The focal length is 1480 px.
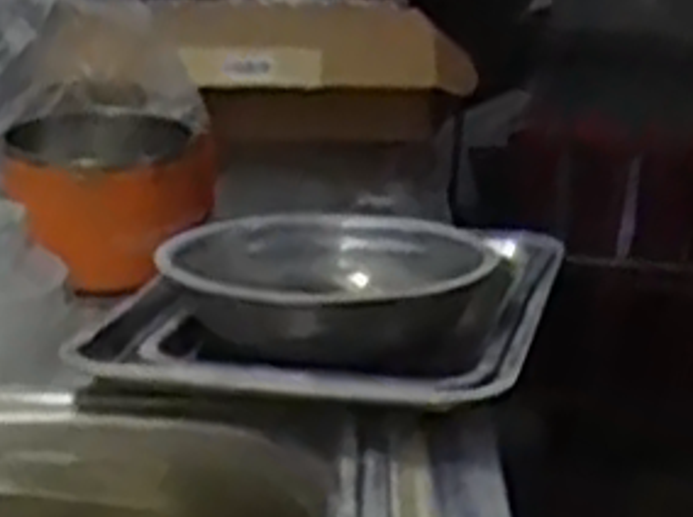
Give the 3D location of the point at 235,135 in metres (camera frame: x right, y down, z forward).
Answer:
(-0.101, -0.112, 1.338)

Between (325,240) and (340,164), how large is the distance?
387 millimetres

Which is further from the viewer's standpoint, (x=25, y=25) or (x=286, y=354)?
(x=25, y=25)

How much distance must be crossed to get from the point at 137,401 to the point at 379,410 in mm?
140

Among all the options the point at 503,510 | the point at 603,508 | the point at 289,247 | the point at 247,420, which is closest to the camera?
the point at 503,510

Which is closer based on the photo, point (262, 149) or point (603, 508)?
point (262, 149)

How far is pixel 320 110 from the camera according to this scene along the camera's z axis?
1.315 metres

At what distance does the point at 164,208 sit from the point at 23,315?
0.168 meters

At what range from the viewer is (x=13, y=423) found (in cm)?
84.8

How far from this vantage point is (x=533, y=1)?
2.599 metres

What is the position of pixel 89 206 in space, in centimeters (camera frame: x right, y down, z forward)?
(-17.4, -3.6, 100.0)

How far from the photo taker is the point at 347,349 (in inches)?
32.59

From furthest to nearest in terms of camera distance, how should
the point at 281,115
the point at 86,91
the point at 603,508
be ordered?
the point at 603,508 → the point at 281,115 → the point at 86,91

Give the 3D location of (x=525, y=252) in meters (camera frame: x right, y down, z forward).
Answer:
(0.123, -0.004, 1.022)

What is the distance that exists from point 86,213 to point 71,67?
0.150 meters

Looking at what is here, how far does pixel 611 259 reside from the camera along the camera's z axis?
2.272 metres

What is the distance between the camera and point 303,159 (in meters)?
1.351

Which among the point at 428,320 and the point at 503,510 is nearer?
the point at 503,510

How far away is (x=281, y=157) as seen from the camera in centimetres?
134.8

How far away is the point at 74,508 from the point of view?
84.0cm

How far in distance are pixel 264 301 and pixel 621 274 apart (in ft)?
4.997

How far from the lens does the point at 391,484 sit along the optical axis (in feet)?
2.508

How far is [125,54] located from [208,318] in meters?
0.340
